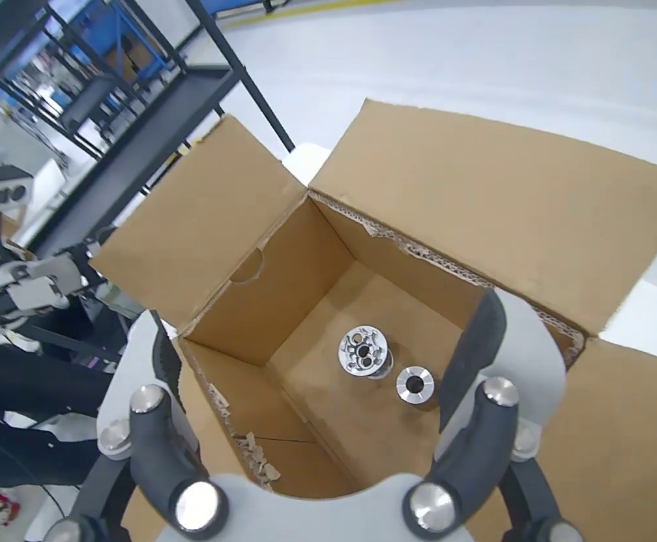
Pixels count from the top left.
Point <92, 484> sits seven centimetres from the camera.
Of point <382, 148> and point <584, 88>, the one farther from the camera is point <584, 88>.
From the viewpoint of this photo, point <51, 233> is seventy-three centimetres away.
The scene depth at point <574, 224> is twenty-one centimetres.
Measured from the camera, the closer of point <190, 185> and point <596, 254> is point <596, 254>.
In the real scene, point <574, 224> and point <51, 233> are separated by ninety-eight centimetres, point to point.
The Euclidean distance from point <190, 185> to point <92, 484> measures thirty-two centimetres.
